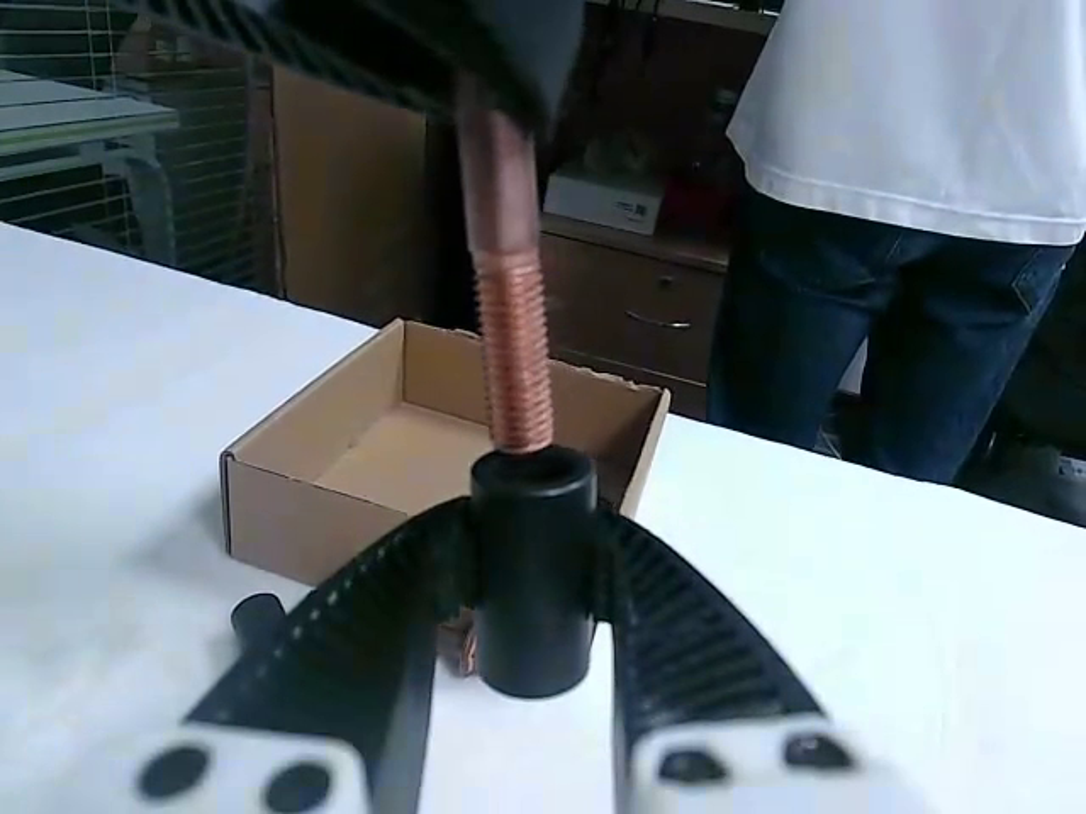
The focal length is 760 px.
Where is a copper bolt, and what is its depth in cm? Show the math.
Location: (496, 148)
Edges: (492, 110), (525, 451)
Size in the image = sqrt((525 - 492)**2 + (451 - 110)**2) = 343 px
Actual size ~ 5.0 cm
Depth = focal length * actual size / size in the image = 760 * 5.0 / 343 = 11.1 cm
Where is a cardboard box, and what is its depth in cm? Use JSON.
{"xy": [379, 441], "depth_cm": 40.0}
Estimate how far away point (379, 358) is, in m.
0.396
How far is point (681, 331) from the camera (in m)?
1.208
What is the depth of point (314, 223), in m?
1.145
